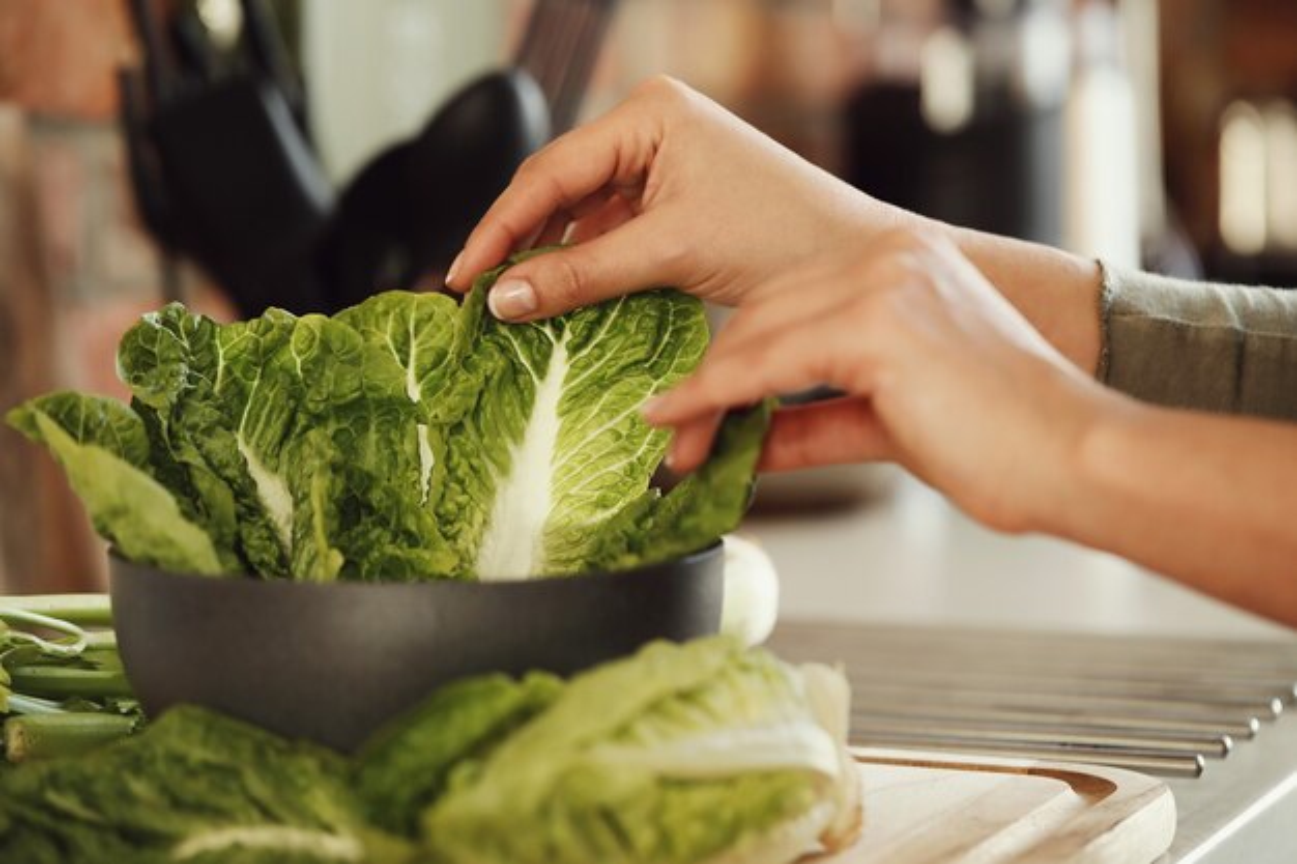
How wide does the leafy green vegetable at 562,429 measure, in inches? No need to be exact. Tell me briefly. It measures about 4 inches.
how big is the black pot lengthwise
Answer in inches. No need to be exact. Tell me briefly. Probably 8 inches.
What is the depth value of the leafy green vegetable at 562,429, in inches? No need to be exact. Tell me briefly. The depth is 41 inches.
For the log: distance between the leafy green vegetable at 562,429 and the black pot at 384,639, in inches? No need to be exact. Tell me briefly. It's about 6 inches.
